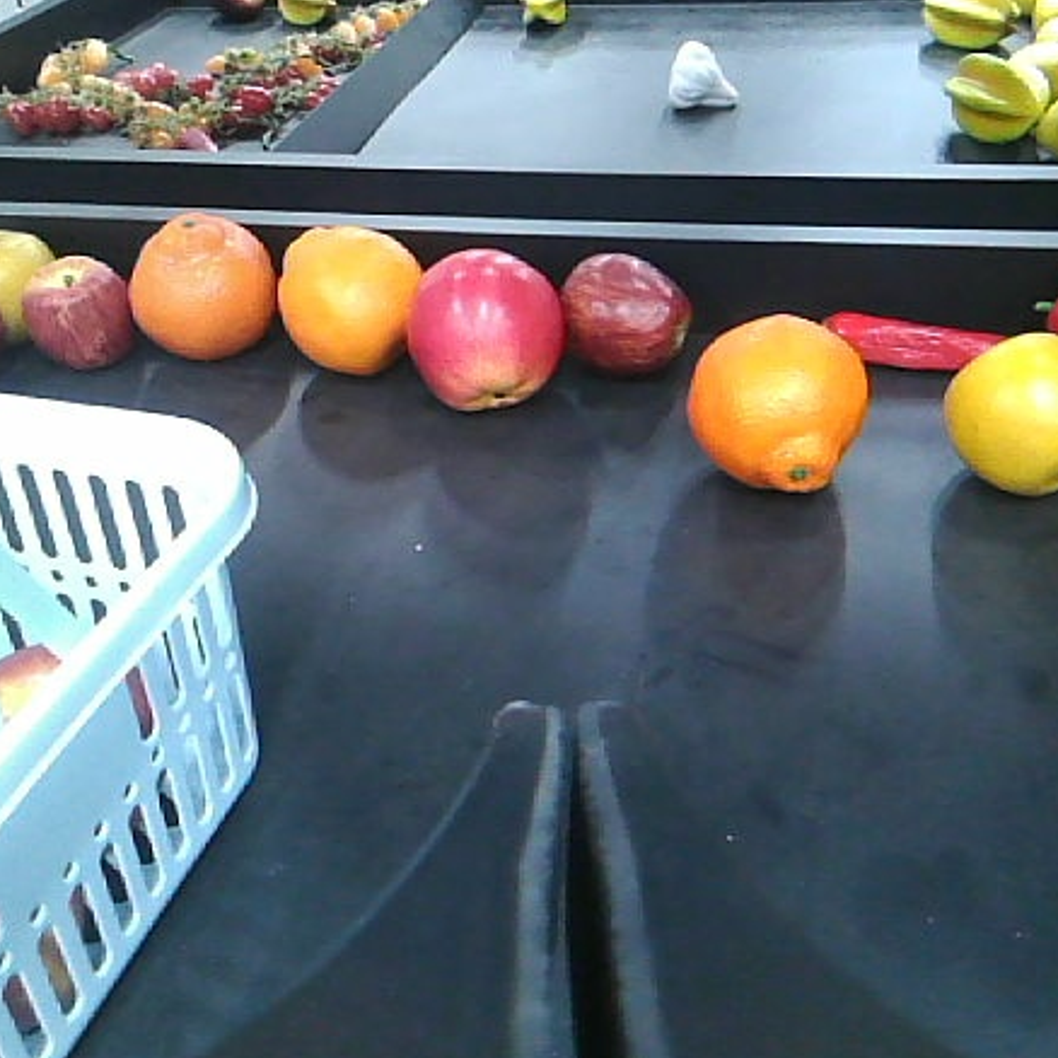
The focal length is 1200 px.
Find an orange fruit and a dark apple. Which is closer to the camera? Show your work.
Orange fruit: pixel (779, 387), depth ~ 59.6 cm
Dark apple: pixel (629, 315), depth ~ 70.7 cm
Depths: 59.6 < 70.7
Closer to the camera: orange fruit
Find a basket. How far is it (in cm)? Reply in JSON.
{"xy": [1, 544], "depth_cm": 49.1}
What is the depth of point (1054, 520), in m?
0.613
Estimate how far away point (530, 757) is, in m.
0.105
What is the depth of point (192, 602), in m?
0.410
